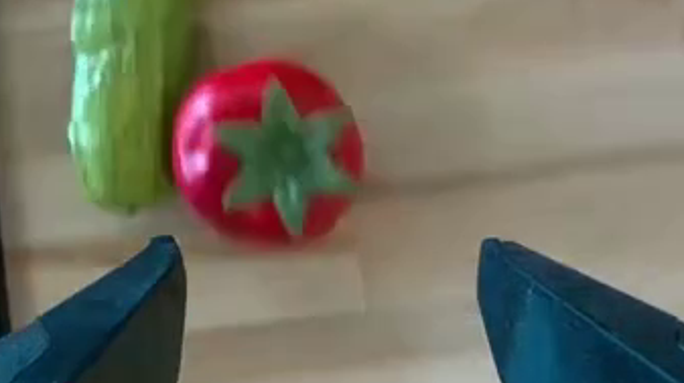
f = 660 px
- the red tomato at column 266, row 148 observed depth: 22 centimetres
